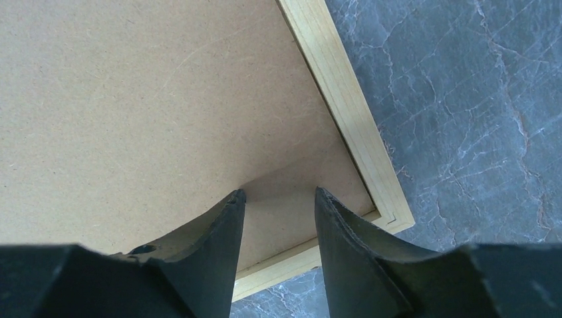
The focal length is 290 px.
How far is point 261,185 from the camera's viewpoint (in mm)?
152

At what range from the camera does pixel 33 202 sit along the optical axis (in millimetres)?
146

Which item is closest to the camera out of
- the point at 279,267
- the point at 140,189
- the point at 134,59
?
the point at 134,59

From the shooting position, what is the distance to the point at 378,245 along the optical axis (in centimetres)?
7.4

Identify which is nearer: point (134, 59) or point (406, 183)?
point (134, 59)

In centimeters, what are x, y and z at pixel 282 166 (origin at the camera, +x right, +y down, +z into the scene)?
(0.1, 0.4, 14.8)

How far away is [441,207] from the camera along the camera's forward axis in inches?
6.77

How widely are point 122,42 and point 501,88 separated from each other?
178 mm

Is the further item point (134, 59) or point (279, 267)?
point (279, 267)

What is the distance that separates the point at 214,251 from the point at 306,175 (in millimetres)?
74

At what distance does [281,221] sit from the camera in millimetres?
162

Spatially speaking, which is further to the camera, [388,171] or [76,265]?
[388,171]

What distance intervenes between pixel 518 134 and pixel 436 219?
0.209 feet

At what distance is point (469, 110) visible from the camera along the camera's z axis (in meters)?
0.146

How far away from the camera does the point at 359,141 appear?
144 mm

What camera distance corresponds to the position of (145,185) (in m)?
0.146

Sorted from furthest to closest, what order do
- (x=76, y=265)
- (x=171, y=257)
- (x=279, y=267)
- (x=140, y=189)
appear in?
(x=279, y=267)
(x=140, y=189)
(x=171, y=257)
(x=76, y=265)

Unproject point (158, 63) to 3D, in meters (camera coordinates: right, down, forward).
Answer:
(-0.053, -0.041, 0.124)

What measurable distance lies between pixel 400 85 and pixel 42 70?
0.161 m

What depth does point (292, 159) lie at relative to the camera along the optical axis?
5.80 inches

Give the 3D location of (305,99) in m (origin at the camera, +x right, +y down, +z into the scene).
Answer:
(0.012, -0.028, 0.136)

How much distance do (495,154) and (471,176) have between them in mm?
17

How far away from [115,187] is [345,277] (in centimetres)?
12.3
